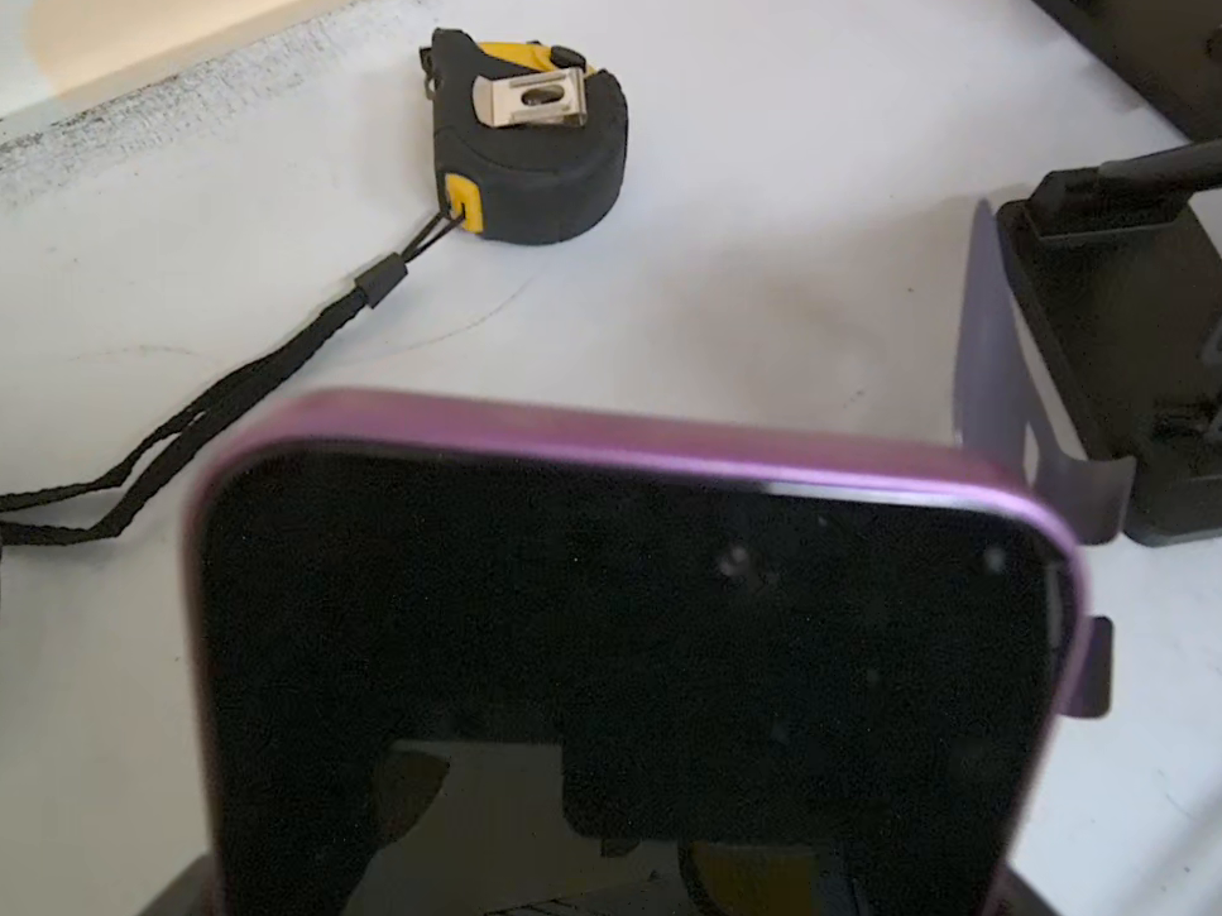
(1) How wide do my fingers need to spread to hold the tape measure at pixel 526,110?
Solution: Around 5.9 cm.
